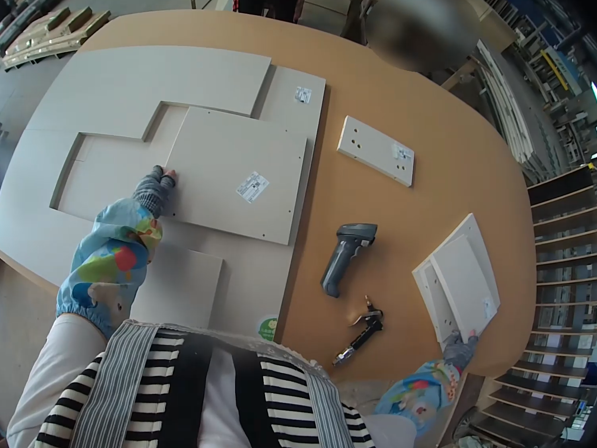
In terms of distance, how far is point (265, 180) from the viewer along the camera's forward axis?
19.07 inches

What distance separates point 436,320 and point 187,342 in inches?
24.09

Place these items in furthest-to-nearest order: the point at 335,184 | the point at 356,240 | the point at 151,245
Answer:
the point at 335,184, the point at 356,240, the point at 151,245

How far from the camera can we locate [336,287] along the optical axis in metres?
0.489

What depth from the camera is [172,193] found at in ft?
1.364

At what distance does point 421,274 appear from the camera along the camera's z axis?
0.557m

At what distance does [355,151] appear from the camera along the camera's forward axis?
0.586 meters

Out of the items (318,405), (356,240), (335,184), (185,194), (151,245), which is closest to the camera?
(318,405)

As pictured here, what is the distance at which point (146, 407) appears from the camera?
11.7 cm

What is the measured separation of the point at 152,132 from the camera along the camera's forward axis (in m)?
0.459

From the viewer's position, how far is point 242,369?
202 millimetres

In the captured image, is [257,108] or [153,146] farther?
[257,108]

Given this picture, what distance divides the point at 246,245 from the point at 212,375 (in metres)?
0.298

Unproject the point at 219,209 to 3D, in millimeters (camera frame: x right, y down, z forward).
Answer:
(-152, -28, 452)

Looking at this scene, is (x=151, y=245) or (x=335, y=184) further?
(x=335, y=184)

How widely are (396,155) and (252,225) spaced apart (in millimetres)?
436

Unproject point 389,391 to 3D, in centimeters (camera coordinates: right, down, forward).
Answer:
(20.5, 35.0, 40.1)

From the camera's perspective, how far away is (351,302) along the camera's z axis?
20.47 inches

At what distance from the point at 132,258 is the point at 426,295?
2.134 feet

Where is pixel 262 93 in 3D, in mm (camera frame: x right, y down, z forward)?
(-84, -326, 541)

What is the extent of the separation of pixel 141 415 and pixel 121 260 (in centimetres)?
22.9

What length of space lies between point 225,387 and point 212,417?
0.043 meters

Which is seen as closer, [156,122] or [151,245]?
[151,245]
